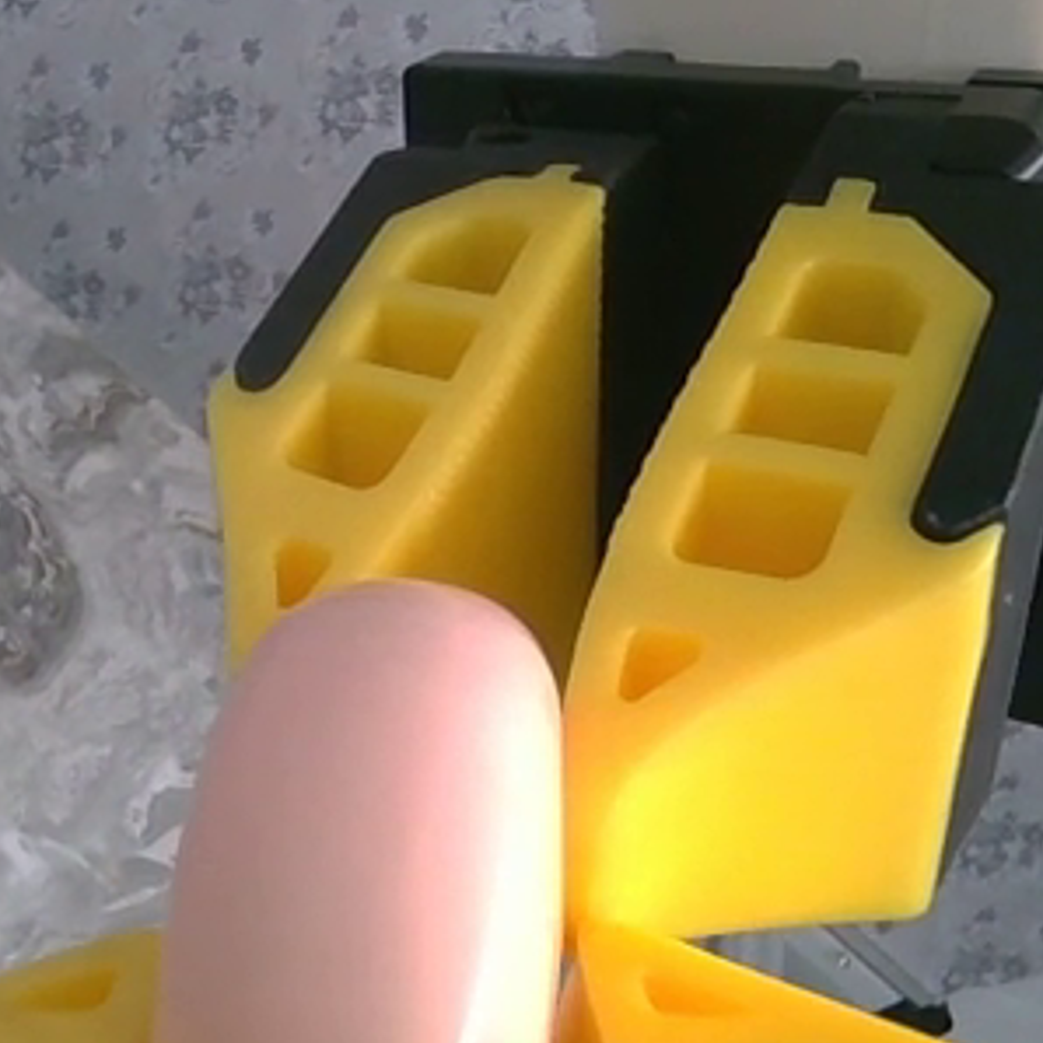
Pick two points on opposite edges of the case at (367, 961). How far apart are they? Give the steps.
Actual size: about 2.0 cm
Opposite edges: (162, 939), (558, 983)
Size in pixels = sqrt((558 - 162)^2 + (983 - 939)^2) = 398 px
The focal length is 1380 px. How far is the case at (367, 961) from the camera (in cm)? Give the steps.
Distance = focal length * actual size / size in pixels = 1380 * 2.0 / 398 = 6.9 cm
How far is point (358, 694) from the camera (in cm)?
7.5
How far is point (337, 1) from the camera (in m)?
0.666
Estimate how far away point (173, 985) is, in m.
0.067
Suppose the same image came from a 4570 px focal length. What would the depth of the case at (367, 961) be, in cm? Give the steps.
Distance = focal length * actual size / size in pixels = 4570 * 2.0 / 398 = 23.0 cm
